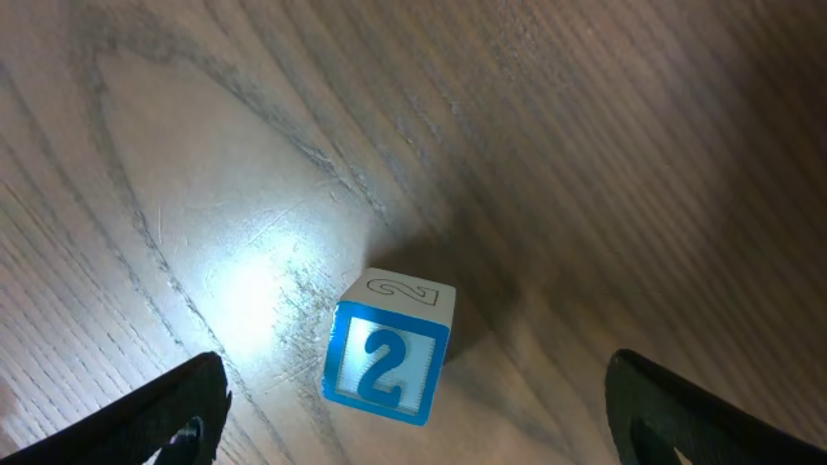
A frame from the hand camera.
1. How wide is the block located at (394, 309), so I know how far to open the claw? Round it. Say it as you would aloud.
Three centimetres
